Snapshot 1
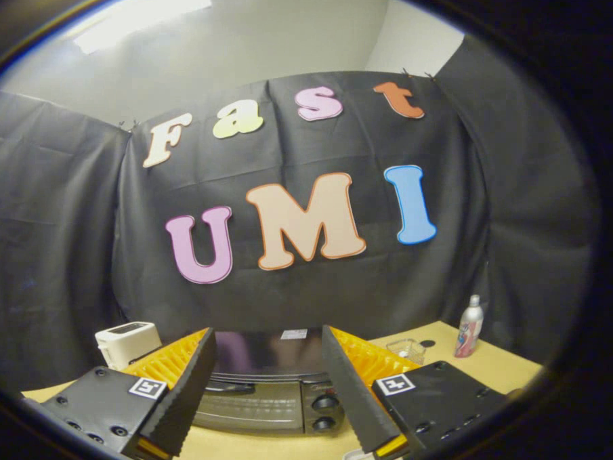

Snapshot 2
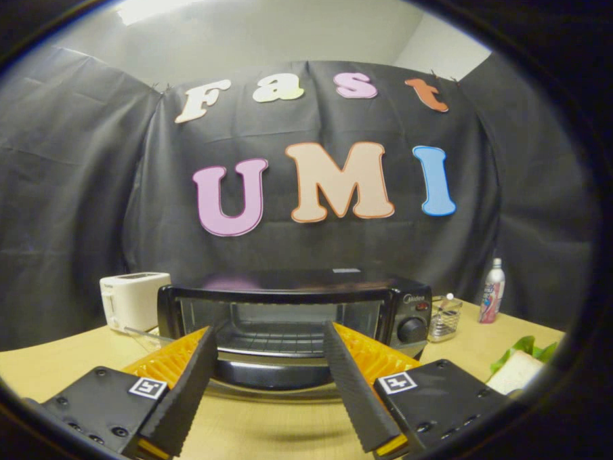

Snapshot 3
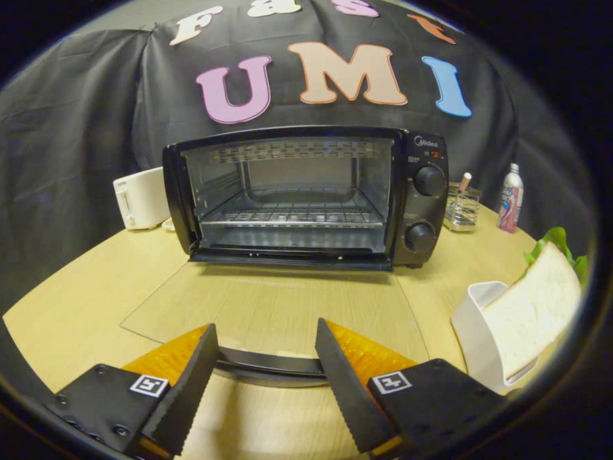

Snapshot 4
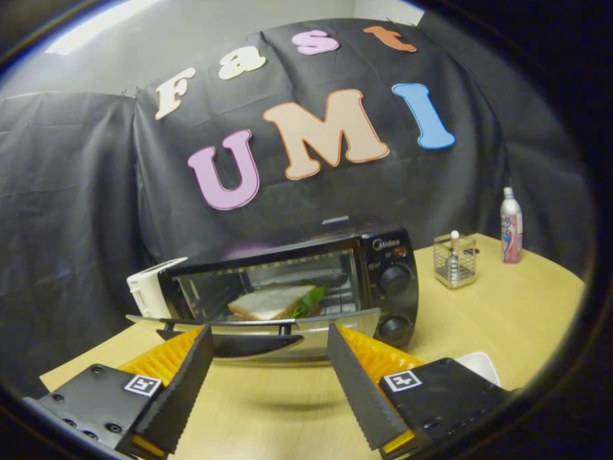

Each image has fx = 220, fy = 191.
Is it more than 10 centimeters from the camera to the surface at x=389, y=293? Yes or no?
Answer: Yes.
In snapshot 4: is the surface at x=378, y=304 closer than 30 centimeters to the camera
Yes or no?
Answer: Yes.
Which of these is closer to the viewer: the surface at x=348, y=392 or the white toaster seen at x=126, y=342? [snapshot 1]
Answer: surface at x=348, y=392
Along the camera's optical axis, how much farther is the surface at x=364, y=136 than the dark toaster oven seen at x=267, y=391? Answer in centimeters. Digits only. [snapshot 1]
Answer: 55.3
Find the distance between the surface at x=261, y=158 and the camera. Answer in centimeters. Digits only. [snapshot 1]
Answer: 77.6
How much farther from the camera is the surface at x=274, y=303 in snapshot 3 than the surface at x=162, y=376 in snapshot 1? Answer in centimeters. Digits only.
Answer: 17.2
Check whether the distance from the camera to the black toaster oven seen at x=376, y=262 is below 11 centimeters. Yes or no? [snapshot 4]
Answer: No.
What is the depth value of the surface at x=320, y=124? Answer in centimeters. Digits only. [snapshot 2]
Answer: 76.7
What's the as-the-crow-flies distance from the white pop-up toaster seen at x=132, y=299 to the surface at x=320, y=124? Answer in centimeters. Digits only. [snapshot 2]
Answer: 89.2
